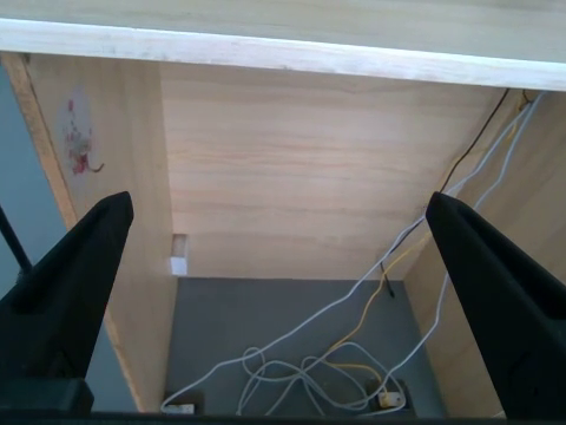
(1) Is distance camera to the point at (228, 229) smaller than 200 centimetres? (yes/no)
Solution: Yes
(2) Of the point at (525, 217) and the point at (153, 48), which one is farther from the camera?
Solution: The farther one is the point at (525, 217).
(3) Work out which of the point at (165, 350) and the point at (537, 108) is closer to the camera.
Solution: The nearer one is the point at (537, 108).
(4) What depth does the camera see the point at (307, 59) at? Use cm.
Solution: Around 22.0 centimetres.
(5) The point at (307, 59) and the point at (537, 108): distance? Use cm.
Solution: Best guess: 80.0 centimetres.
(6) In the actual world, the point at (554, 213) is how far from the point at (228, 229)? Use cm.
Solution: They're about 72.0 centimetres apart.
(7) I want to know how far the point at (165, 350) is from the point at (153, 48). Use cm.
Solution: Best guess: 92.5 centimetres.
(8) Is the point at (554, 213) at less than 40 centimetres from the camera? (yes/no)
Solution: No
